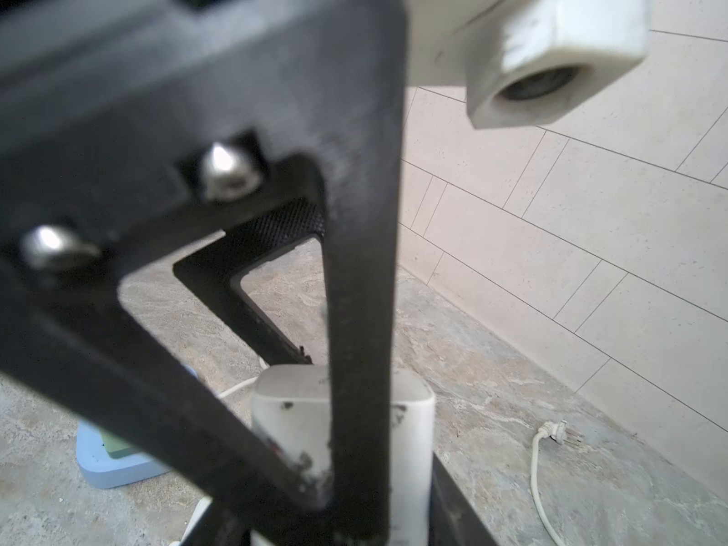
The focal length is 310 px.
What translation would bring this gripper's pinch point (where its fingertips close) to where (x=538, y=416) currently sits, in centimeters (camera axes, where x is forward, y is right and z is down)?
(38.7, 26.7, 14.7)

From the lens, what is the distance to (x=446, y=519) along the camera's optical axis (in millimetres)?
68

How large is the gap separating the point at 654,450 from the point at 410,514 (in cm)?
67.7

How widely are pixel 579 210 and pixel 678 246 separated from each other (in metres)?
0.124

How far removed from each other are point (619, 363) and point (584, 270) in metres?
0.150

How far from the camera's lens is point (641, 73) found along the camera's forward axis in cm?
47.5

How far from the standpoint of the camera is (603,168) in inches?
20.22

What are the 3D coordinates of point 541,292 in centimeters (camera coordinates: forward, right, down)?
(59.2, 31.7, 3.6)

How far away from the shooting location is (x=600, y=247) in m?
0.531

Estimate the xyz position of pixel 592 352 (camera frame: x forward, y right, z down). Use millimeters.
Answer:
(560, 386, 129)

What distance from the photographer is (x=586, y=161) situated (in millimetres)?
524

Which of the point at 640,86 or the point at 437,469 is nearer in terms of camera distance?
the point at 437,469

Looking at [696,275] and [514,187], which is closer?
[696,275]

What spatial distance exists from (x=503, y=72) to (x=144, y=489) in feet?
1.137

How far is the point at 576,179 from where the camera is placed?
0.535m

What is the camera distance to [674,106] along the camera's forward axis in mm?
461

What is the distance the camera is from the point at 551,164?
0.552 metres

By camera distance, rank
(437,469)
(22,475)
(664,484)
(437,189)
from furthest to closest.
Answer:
1. (437,189)
2. (664,484)
3. (22,475)
4. (437,469)

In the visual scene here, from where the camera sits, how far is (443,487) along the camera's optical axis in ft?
0.248

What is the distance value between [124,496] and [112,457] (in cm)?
3.4

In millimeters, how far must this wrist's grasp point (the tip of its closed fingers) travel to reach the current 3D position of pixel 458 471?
331

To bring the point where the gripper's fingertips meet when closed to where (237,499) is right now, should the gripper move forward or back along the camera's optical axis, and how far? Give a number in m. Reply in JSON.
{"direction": "back", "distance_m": 0.040}

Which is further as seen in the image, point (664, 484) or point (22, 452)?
point (664, 484)

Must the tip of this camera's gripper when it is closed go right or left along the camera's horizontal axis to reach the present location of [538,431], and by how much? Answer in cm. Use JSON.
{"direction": "right", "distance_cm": 24.8}

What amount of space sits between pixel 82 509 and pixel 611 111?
755 millimetres

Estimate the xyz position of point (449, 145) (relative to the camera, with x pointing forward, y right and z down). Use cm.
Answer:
(65.0, 16.7, -23.6)

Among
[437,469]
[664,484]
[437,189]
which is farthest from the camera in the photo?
[437,189]
